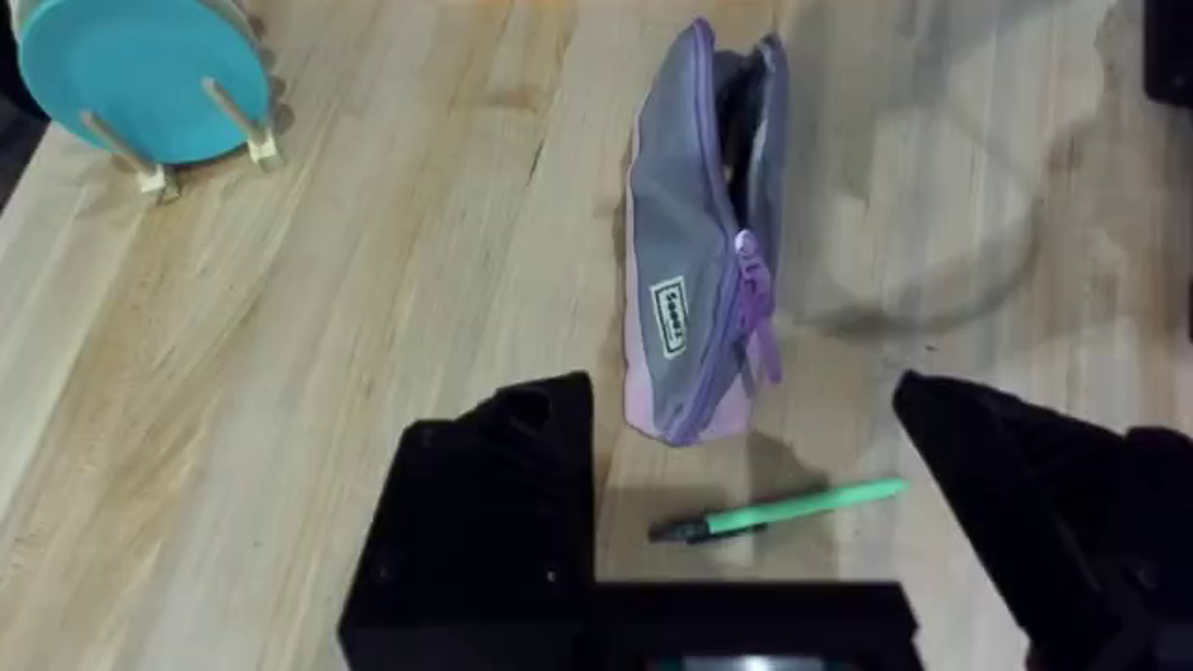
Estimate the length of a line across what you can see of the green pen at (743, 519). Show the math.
Physical span ≈ 14.3 cm
Edges: (651, 539), (905, 487)
Span in pixels = √((905 − 651)² + (539 − 487)²) = 259 px
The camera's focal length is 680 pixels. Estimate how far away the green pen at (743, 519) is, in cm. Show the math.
Distance = focal length × physical span ÷ span in pixels = 680 × 14.3 ÷ 259 = 37.5 cm
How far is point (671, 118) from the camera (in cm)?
35.7
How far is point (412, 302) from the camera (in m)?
0.41
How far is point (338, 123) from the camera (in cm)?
44.5
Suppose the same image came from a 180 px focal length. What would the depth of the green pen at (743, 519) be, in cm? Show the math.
Distance = focal length × physical span ÷ span in pixels = 180 × 14.3 ÷ 259 = 9.9 cm
